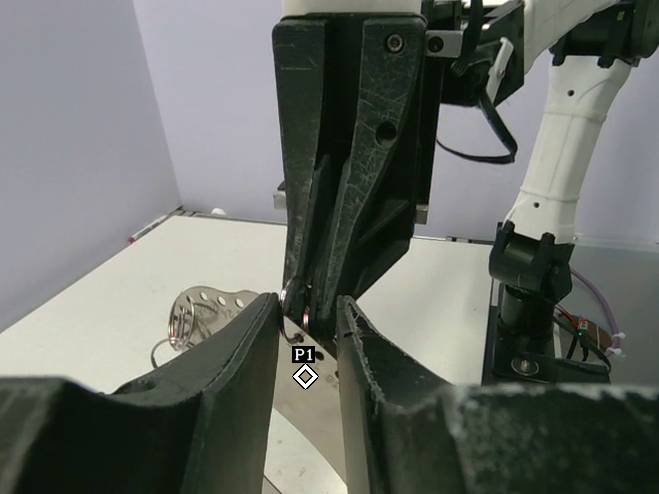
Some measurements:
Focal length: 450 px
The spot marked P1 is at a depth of 16.3 centimeters.
